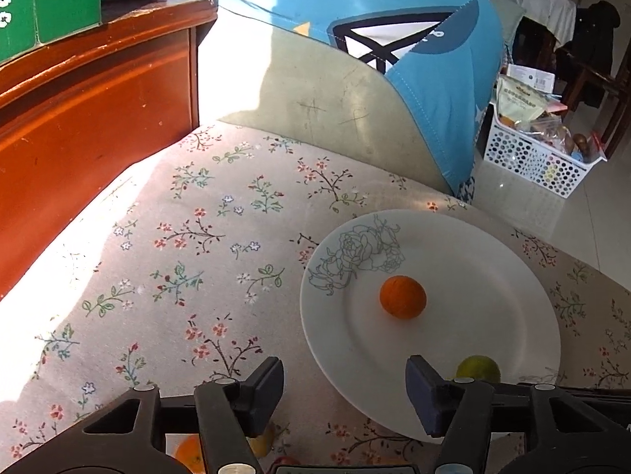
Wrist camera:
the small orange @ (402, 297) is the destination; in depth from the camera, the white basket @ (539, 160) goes closer
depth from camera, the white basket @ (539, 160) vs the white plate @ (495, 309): farther
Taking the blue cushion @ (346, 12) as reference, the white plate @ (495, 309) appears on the right side in the photo.
